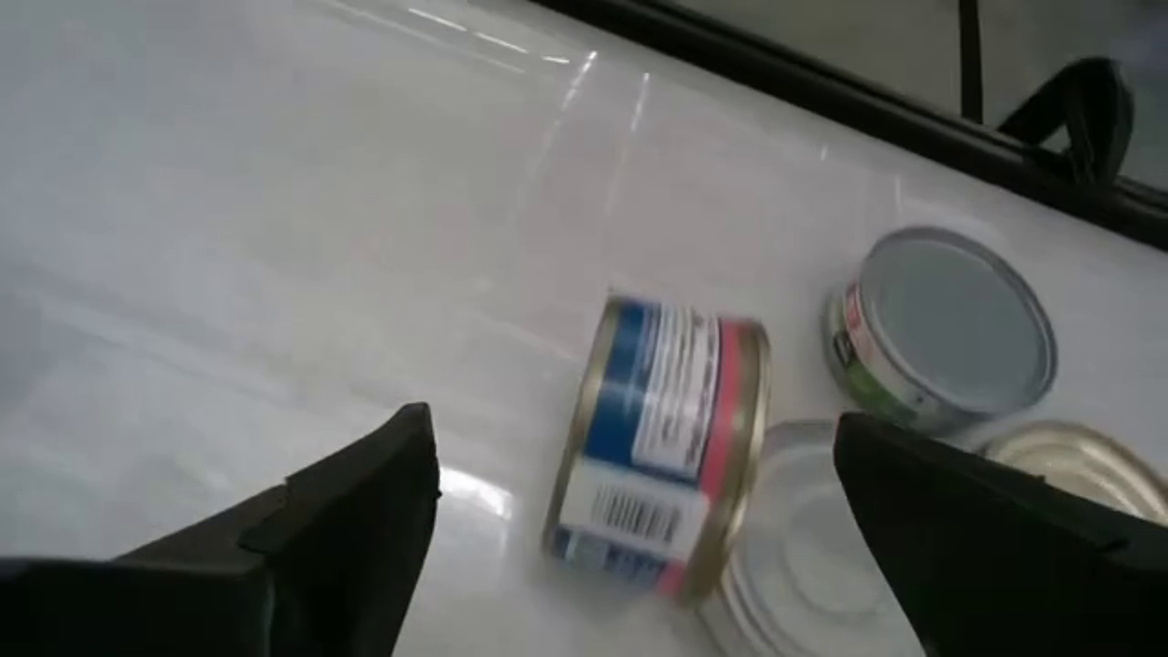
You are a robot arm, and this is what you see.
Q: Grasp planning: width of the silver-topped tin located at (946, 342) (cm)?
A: Approx. 8.1 centimetres.
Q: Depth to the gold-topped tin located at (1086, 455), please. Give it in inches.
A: Approx. 8.9 inches.
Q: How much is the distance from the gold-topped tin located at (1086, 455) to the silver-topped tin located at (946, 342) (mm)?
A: Approx. 73 millimetres.
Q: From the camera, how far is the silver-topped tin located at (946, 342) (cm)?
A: Approx. 22.0 centimetres.
